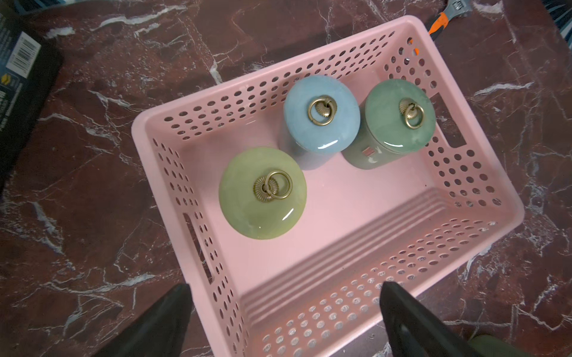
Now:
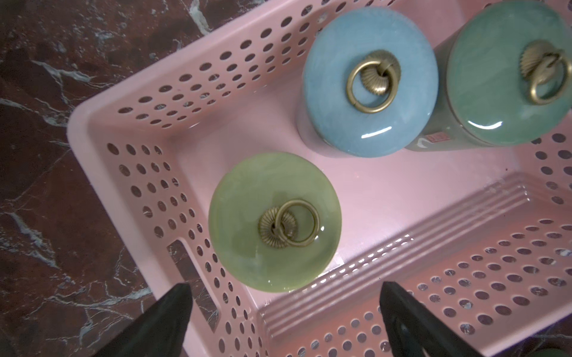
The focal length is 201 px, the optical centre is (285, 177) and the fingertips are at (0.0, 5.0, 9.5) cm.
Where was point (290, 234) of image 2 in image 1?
[274, 192]
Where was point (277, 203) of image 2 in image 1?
[265, 173]
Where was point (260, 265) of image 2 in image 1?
[253, 215]
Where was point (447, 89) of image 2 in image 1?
[365, 120]
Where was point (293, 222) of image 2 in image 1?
[276, 185]
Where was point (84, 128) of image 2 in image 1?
[144, 124]
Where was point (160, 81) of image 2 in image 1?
[196, 103]
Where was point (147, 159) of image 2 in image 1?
[172, 156]
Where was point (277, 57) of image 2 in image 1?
[268, 100]
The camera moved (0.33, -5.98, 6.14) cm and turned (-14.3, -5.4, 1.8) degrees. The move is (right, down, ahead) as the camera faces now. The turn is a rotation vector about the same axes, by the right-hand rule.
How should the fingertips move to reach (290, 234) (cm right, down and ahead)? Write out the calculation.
Match in image 1: (274, 192)
Lens distortion: small
Corrected for the turn = (274, 192) rotated by (14.3, 5.4, -1.8) degrees = (293, 141)
Parallax in y = 141 - 234 = -93 px
Pixels from centre = 141 - 177 = -36 px
Depth = (focal length × move down - pixels from centre × move ahead) / parallax = (201 × (-5.98) - (-36) × 6.14) / (-93) = (-1201.98 - (-221.04)) / (-93) = -980.94 / (-93) = 10.5 cm
Right of the camera ≈ 0.2 cm
Down from the camera ≈ 2.8 cm
Offset = (right, down, depth) - fingertips = (0.2, 2.8, 10.5) - (0.0, 5.0, 9.5) = (0.2, -2.2, 1.0) cm
Between the fingers? no
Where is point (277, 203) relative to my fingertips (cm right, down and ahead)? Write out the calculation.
Match in image 1: (265, 173)
Lens distortion: small
Corrected for the turn = (265, 173) rotated by (14.3, 5.4, -1.8) degrees = (283, 122)
Parallax in y = 122 - 203 = -81 px
Pixels from centre = 122 - 177 = -55 px
Depth = (focal length × move down - pixels from centre × move ahead) / parallax = (201 × (-5.98) - (-55) × 6.14) / (-81) = (-1201.98 - (-337.7)) / (-81) = -864.28 / (-81) = 10.7 cm
Right of the camera = (x - centre x) × depth / focal length = (277 - 285) × 10.7 / 201 = -0.4 cm
Down from the camera = (y - centre y) × depth / focal length = (203 - 177) × 10.7 / 201 = 1.4 cm
Offset = (right, down, depth) - fingertips = (-0.4, 1.4, 10.7) - (0.0, 5.0, 9.5) = (-0.4, -3.6, 1.2) cm
Between the fingers? no
